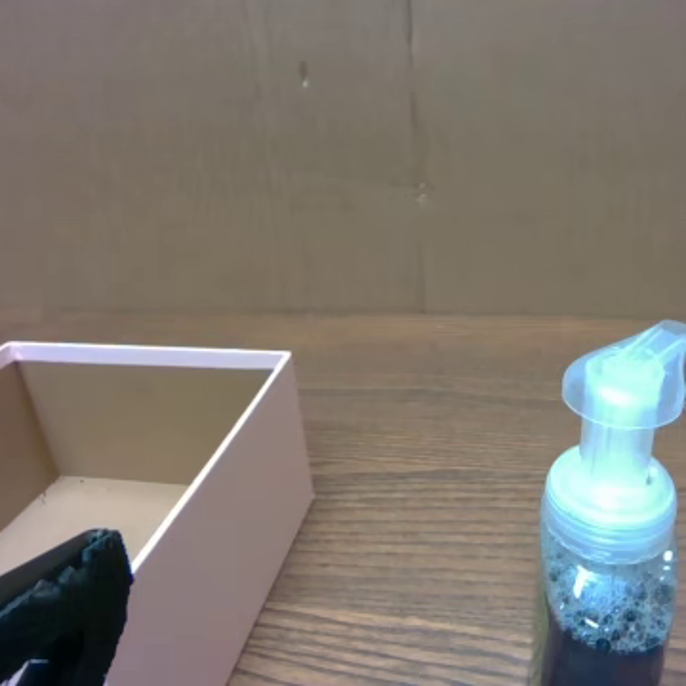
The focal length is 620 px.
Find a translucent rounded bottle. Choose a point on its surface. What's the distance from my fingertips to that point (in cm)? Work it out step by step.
Where the fingertips would meet: pixel (412, 567), depth: about 9.5 cm
Translucent rounded bottle: pixel (606, 597), depth: about 18.5 cm
Ahead = object depth - fingertip depth = 18.5 - 9.5 = 9.0 cm
Right of the fingertips: about 5.8 cm
Down from the fingertips: about 4.2 cm
Total distance = sqrt(ahead^2 + right^2 + down^2) = sqrt(9.0^2 + 5.8^2 + 4.2^2) = 11.5 cm
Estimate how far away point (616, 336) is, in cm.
57.6
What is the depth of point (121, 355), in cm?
36.9
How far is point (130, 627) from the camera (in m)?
0.21
